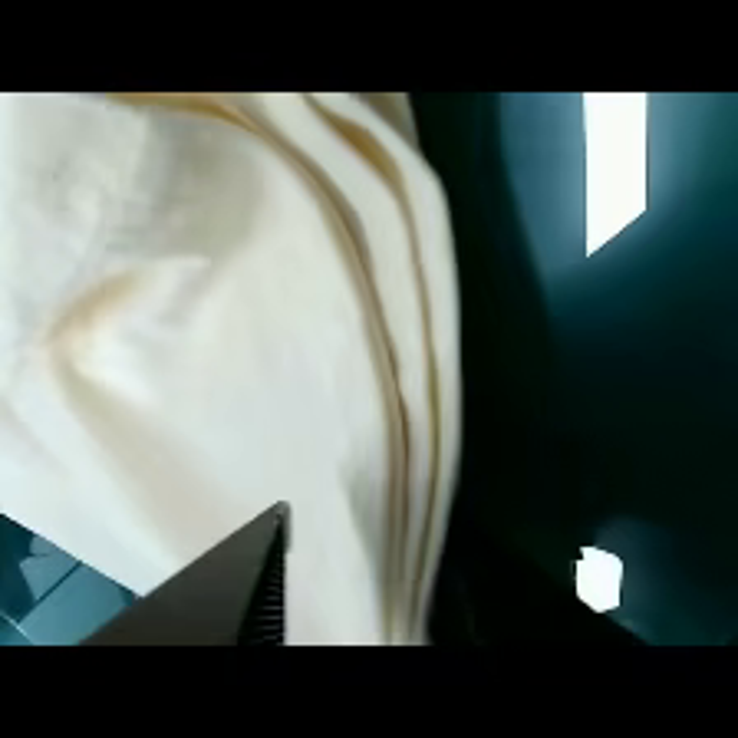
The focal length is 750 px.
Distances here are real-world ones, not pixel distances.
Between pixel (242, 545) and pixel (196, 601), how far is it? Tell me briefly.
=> The distance is about 25mm.
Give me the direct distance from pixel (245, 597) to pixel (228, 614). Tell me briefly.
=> roughly 7mm
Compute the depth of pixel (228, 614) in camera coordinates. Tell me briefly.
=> Looks like 113mm.
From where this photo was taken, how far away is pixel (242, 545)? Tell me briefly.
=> 139mm, roughly.
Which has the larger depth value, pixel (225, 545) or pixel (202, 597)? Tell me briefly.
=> My answer is pixel (225, 545).
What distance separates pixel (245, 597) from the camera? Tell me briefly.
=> I'd say 120mm.
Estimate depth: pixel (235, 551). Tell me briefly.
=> Roughly 136mm.
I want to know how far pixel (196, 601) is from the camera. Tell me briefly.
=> Depth: 115mm.
